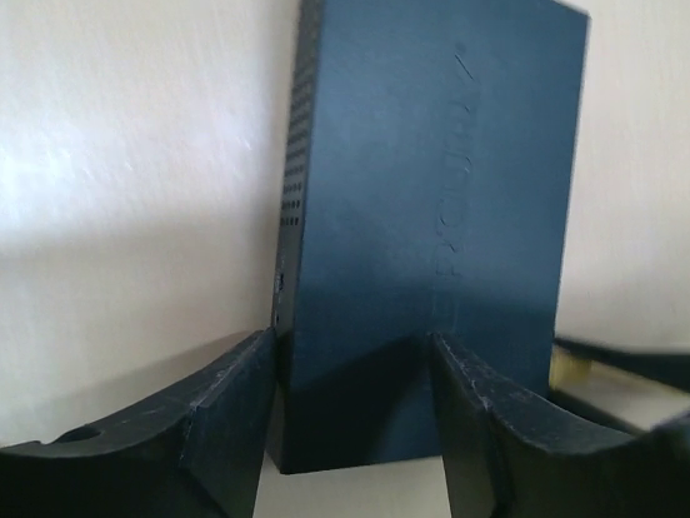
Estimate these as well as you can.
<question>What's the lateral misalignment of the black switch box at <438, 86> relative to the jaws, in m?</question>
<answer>0.025 m to the right</answer>
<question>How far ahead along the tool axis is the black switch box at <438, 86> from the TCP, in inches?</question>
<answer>2.2 in</answer>
